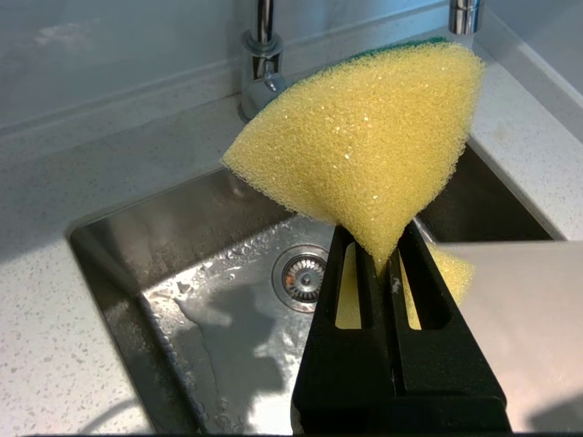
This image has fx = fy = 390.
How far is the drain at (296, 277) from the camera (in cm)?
59.4
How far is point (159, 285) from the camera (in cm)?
52.1
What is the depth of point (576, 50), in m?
0.50
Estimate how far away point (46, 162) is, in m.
0.41
